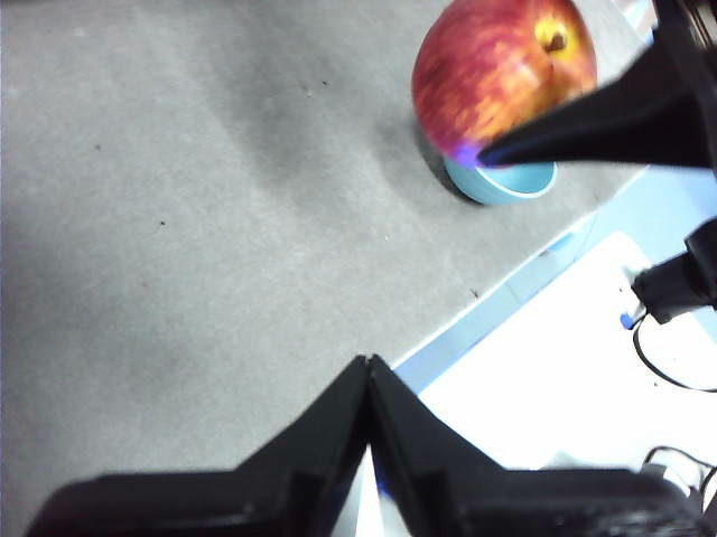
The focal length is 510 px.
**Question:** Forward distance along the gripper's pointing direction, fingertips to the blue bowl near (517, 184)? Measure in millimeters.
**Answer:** 398 millimeters or so.

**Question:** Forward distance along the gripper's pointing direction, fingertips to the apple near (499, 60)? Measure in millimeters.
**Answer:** 123 millimeters or so.

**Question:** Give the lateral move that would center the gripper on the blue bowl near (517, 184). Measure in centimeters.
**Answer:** Maybe 14.8 centimeters to the right.

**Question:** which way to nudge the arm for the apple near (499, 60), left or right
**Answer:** I'd say right.

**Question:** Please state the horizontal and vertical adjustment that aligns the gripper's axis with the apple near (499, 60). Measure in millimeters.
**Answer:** Move 54 millimeters to the right and 78 millimeters up.

